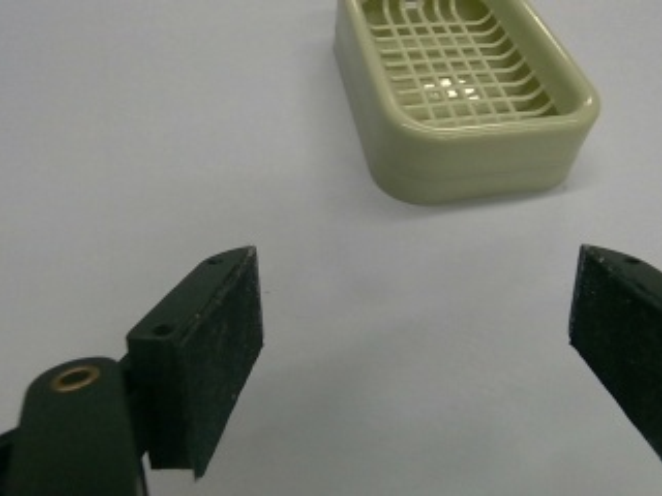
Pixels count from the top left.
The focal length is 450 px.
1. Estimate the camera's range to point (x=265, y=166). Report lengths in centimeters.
18.3
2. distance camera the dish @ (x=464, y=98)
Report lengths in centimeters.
18.2
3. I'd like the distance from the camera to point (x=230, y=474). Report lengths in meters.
0.122
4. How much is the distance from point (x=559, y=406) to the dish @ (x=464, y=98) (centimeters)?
12.3
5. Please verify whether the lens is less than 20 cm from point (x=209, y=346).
yes
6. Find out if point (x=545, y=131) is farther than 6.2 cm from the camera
yes
